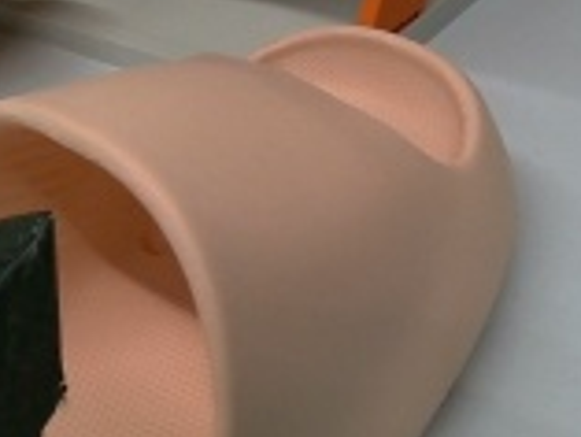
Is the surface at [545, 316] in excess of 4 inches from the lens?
yes
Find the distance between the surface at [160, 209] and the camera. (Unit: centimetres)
13.1
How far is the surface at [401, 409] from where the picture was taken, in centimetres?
16.0
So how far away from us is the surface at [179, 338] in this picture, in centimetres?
20.5
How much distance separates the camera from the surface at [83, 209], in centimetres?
19.9
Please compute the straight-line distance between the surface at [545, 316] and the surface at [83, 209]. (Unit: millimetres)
118
